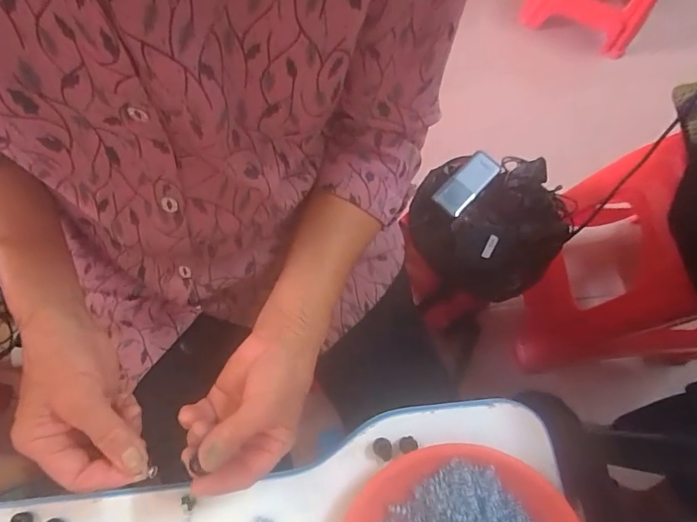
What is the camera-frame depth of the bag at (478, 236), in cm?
75.3
